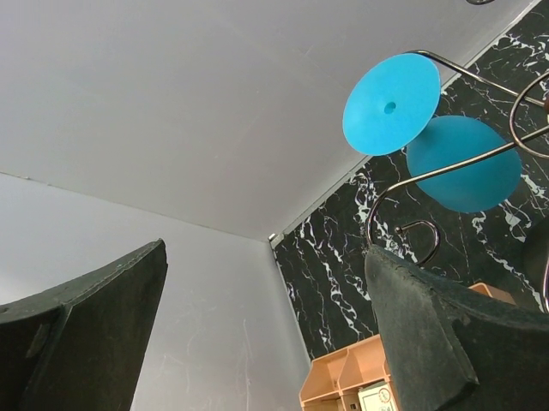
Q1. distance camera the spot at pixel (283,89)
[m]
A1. 0.561 m

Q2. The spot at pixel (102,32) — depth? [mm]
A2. 440 mm

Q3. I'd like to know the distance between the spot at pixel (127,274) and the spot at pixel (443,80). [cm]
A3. 64.8 cm

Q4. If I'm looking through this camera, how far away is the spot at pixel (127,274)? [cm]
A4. 10.8 cm

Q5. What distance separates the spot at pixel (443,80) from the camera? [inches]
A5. 23.2 in

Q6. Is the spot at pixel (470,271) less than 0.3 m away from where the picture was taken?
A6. no

